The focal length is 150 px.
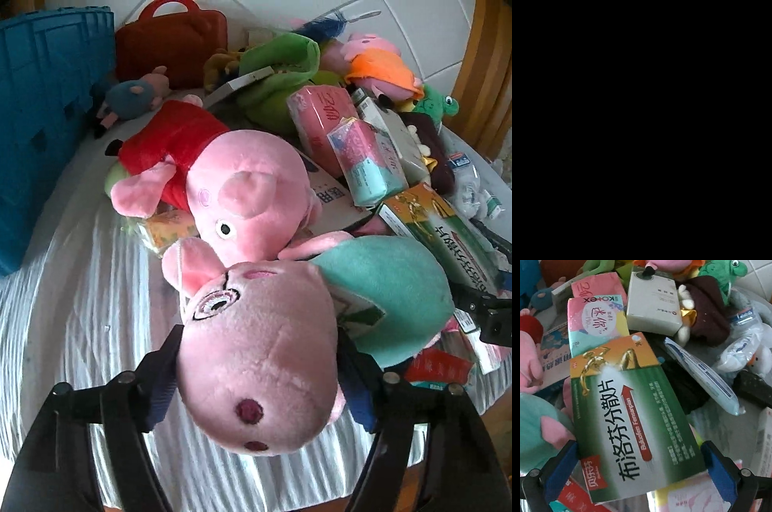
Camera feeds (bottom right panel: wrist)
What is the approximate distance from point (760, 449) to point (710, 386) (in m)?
0.10

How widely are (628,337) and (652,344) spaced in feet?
0.15

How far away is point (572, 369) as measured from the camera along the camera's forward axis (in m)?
0.13

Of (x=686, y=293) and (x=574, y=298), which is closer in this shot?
(x=574, y=298)

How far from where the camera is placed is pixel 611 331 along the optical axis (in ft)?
0.51

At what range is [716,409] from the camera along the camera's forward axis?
16.8 cm

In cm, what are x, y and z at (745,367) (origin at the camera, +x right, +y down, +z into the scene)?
(15.7, -3.3, 19.1)

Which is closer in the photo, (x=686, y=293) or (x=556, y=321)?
(x=686, y=293)

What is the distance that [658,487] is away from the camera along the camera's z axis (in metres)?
0.08

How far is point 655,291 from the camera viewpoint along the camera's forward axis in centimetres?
18.5

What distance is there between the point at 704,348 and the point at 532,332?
0.996 ft

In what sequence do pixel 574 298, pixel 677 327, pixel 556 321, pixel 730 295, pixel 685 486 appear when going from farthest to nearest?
pixel 556 321, pixel 730 295, pixel 677 327, pixel 574 298, pixel 685 486

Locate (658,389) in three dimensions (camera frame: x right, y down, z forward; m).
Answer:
(0.009, 0.003, 0.112)

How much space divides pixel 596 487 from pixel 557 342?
238mm

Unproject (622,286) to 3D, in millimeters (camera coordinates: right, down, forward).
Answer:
(-38, -169, 204)

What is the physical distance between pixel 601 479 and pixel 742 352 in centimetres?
19.5

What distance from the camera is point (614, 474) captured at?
0.08 metres

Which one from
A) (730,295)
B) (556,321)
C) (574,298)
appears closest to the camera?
(574,298)

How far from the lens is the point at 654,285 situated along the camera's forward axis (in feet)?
0.62

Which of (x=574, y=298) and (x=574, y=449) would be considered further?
(x=574, y=298)

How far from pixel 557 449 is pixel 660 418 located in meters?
0.09

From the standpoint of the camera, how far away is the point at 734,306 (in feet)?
0.72

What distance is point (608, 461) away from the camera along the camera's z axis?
0.09 metres
